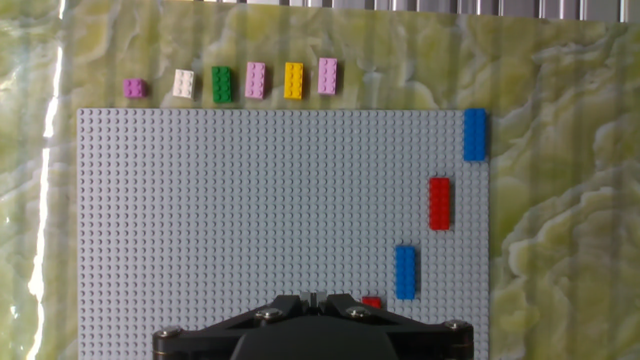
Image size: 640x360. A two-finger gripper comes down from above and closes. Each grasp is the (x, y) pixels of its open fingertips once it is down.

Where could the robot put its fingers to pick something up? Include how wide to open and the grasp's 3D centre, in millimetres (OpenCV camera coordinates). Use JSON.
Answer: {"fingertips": [[416, 203], [457, 203]], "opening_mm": 38, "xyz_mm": [106, 26, 421]}

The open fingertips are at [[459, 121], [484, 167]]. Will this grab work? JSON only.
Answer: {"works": false, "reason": "finger_hits_object"}

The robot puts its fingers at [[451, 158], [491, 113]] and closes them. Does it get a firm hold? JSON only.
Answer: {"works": false, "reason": "slips"}

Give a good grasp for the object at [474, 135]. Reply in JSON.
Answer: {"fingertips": [[450, 136], [492, 136]]}

